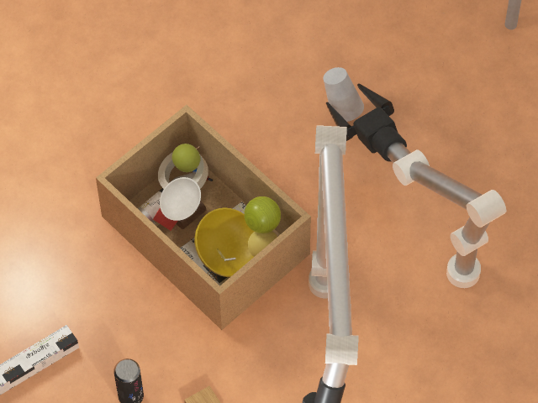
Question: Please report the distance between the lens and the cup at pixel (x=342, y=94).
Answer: about 14.7 ft

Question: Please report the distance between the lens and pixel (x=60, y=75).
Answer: about 15.2 ft

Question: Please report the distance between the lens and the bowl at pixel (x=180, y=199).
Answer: about 14.2 ft

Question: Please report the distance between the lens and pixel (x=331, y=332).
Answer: about 12.1 ft

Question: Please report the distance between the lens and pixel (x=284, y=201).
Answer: about 14.0 ft

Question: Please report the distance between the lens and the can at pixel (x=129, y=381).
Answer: about 13.5 ft

